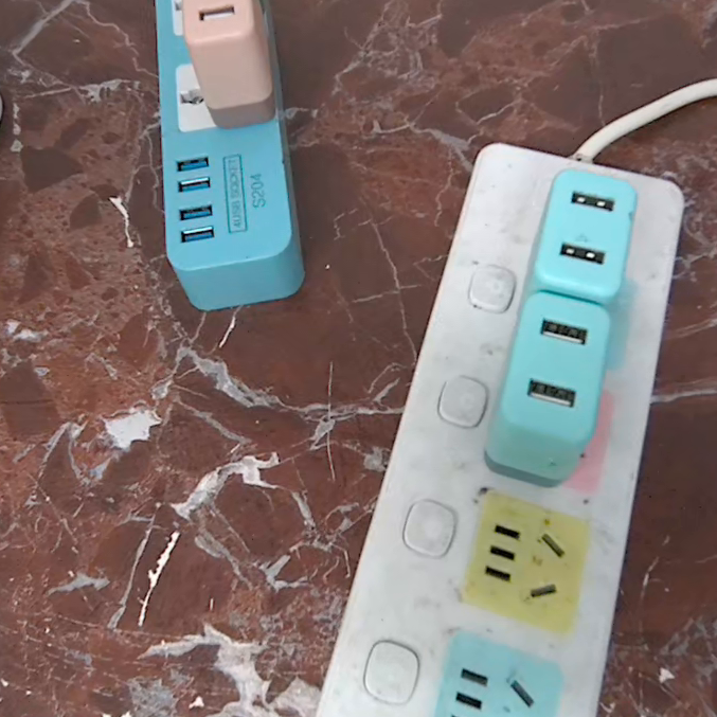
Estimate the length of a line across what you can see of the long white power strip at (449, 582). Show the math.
Actual span: about 7.8 cm
Edges: (360, 560), (612, 623)
Span in the image = sqrt((612 - 360)^2 + (623 - 560)^2) = 260 px
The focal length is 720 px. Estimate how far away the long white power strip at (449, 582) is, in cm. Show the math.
Depth = focal length * actual span / span in the image = 720 * 7.8 / 260 = 21.6 cm
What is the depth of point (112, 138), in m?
0.338
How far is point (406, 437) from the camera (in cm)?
24.3
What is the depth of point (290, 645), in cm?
25.0
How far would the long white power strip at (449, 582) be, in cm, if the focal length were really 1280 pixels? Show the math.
Depth = focal length * actual span / span in the image = 1280 * 7.8 / 260 = 38.4 cm
